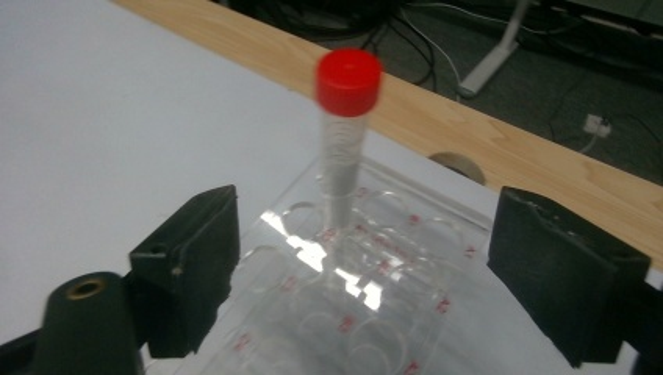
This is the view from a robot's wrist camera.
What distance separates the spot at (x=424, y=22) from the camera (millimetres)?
1577 mm.
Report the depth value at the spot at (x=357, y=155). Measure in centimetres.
12.6 cm.
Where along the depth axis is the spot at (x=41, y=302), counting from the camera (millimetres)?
187 mm.
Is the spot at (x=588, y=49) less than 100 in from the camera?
Yes.
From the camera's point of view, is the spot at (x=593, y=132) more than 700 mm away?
Yes.
